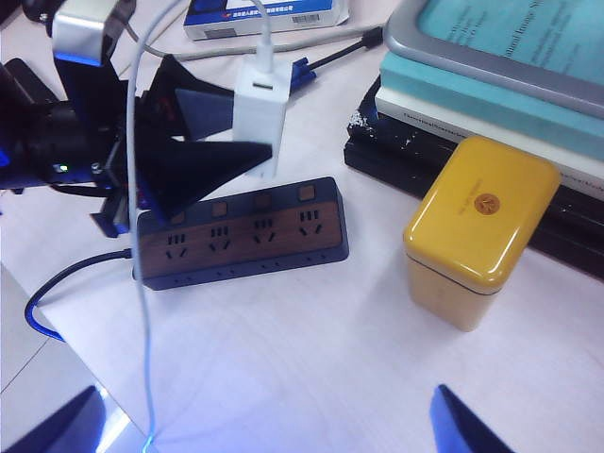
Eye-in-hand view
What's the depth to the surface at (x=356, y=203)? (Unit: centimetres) Its depth is about 40.3 centimetres.
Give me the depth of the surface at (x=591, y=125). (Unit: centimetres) I'd estimate 28.0 centimetres.
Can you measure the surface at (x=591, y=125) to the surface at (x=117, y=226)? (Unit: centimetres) About 30.3 centimetres, straight-line.
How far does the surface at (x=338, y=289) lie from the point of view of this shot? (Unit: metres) Its depth is about 0.375 metres.
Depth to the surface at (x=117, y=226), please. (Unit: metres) 0.249 metres.
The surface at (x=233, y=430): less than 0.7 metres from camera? Yes.
